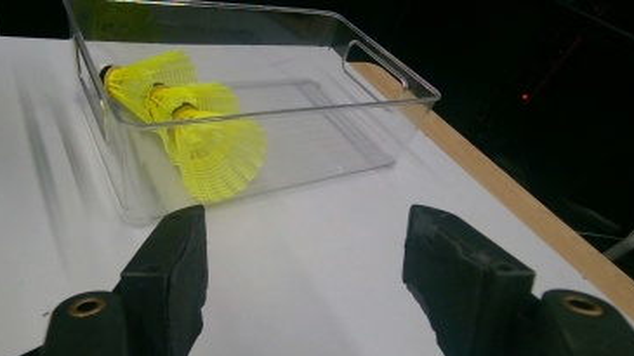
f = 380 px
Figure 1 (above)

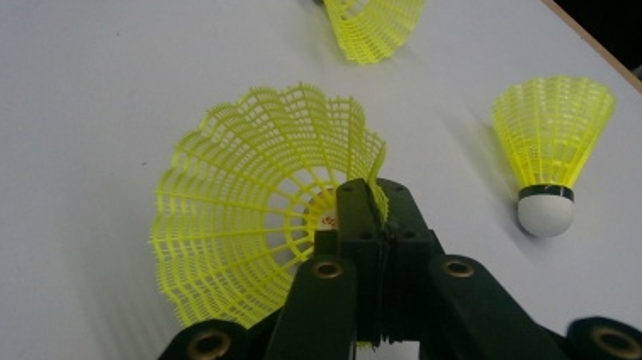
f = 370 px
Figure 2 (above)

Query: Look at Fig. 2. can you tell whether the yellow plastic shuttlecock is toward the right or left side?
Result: right
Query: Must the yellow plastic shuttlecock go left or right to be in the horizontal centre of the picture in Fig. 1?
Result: right
